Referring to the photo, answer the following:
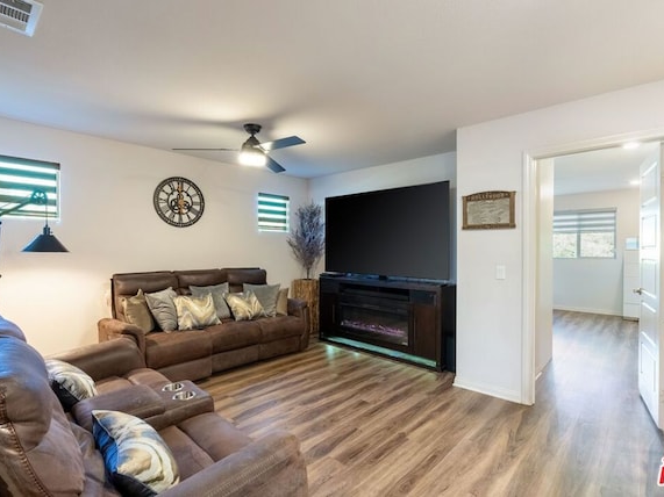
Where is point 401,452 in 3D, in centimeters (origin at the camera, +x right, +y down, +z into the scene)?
(48, 139, 235)

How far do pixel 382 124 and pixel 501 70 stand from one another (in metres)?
1.27

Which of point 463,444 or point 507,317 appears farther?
point 507,317

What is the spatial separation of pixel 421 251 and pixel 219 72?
2784 millimetres

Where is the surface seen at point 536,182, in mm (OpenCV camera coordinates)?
(1912, -615, 3169)

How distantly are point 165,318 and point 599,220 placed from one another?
8264mm

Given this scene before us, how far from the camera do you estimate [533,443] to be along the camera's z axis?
243 cm

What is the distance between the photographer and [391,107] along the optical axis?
298 cm

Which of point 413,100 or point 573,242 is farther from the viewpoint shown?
point 573,242

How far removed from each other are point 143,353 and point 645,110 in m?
4.61

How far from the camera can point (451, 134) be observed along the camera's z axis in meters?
3.66

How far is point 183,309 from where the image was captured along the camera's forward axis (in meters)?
3.79

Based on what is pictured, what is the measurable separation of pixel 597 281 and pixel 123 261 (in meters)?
8.51

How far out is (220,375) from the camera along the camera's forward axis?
3.81 meters

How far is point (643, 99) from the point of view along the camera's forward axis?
248cm

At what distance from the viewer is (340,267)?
508cm

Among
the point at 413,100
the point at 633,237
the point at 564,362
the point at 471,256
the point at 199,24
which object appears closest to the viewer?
the point at 199,24

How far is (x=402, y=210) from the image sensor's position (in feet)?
14.0

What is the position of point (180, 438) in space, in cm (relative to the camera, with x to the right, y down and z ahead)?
(-73, 92, 169)

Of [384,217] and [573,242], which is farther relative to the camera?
[573,242]

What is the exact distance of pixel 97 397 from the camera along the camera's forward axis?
1.77m

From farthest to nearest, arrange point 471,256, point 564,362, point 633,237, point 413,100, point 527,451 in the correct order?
point 633,237, point 564,362, point 471,256, point 413,100, point 527,451

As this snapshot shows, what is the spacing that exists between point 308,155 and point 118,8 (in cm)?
283
